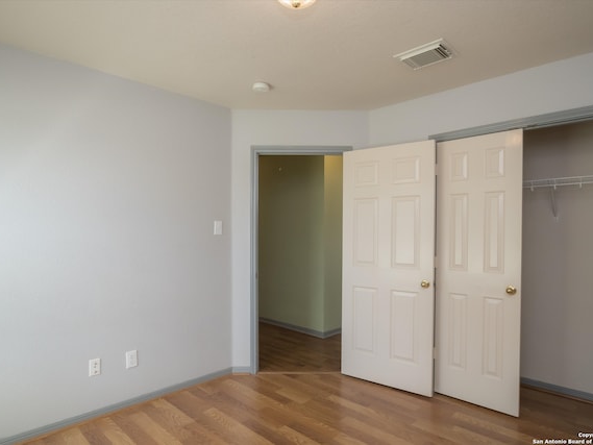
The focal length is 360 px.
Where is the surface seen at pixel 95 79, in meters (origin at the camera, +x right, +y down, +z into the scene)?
(-1.42, -1.01, 2.50)

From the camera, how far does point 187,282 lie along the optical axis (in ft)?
9.89

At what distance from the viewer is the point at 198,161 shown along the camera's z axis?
310 cm

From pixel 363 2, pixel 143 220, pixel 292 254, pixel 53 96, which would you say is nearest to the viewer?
pixel 363 2

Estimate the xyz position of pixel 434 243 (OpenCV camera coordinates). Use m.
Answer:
(1.08, 0.16, 2.86)

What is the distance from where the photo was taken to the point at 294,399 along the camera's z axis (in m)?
2.80

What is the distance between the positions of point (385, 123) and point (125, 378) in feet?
9.94

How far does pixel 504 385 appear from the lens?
259 cm

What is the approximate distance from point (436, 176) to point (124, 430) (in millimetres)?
2896

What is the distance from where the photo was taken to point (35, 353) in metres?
2.24

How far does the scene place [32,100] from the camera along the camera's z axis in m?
2.24

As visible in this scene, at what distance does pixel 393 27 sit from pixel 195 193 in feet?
6.42

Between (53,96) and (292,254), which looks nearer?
(53,96)

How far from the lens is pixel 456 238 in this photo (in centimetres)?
282

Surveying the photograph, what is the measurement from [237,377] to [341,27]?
2.88 meters

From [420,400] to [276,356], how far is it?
150 cm

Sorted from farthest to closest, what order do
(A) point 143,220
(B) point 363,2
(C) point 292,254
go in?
(C) point 292,254
(A) point 143,220
(B) point 363,2

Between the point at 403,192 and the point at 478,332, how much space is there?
1204mm

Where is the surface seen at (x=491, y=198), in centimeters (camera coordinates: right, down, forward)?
(142, -17, 265)

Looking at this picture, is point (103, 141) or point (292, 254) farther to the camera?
point (292, 254)

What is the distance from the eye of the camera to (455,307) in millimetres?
2829

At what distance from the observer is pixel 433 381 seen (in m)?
2.90

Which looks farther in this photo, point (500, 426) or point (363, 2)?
point (500, 426)
